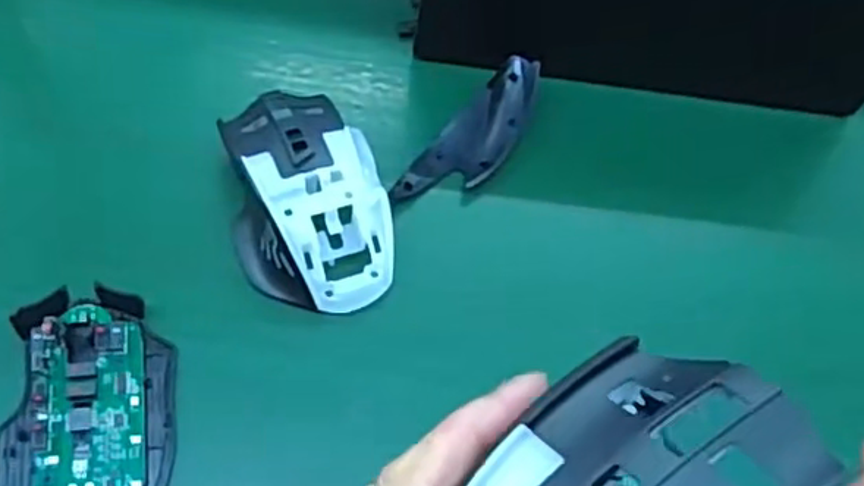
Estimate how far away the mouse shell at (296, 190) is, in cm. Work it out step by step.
Edge pixels: (314, 95), (314, 312)
True size ~ 10.1 cm
Size in the image = 312 - 95 = 217 px
Focal length ~ 840 px
Depth = focal length * true size / size in the image = 840 * 10.1 / 217 = 39.1 cm
